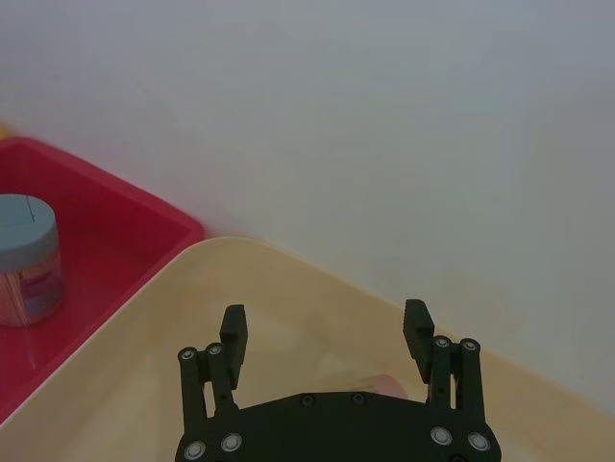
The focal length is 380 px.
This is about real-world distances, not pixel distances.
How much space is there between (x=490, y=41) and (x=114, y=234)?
0.954ft

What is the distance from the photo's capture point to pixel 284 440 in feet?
0.330

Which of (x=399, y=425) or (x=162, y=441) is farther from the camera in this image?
(x=162, y=441)

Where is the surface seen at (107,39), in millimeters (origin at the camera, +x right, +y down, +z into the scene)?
(-136, -128, 251)

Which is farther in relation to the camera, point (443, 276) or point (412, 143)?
point (443, 276)

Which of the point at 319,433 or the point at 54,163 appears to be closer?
the point at 319,433

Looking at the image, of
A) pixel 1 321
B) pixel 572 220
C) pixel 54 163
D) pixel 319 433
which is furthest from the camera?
pixel 54 163

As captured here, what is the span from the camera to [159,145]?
0.926ft

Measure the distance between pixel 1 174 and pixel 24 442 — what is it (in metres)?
0.211

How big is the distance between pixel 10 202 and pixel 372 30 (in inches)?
9.16

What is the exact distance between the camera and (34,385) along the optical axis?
0.171 meters

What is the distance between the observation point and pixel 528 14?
0.174 meters

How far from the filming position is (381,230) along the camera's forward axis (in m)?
0.256

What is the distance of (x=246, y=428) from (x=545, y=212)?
19.9cm

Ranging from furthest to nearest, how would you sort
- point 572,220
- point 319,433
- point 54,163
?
point 54,163 → point 572,220 → point 319,433

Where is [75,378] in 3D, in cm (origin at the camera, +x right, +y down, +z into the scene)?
(-11.7, 7.4, 18.7)

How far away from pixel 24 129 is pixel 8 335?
0.560ft

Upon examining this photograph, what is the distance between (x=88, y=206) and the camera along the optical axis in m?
0.296

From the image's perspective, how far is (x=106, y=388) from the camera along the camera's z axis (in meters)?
0.220

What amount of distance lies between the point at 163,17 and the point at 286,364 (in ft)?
0.832

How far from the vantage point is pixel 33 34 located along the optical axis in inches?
10.36

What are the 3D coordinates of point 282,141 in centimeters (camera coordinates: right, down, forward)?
(-1.8, -5.9, 24.9)

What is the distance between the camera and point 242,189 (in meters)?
0.279
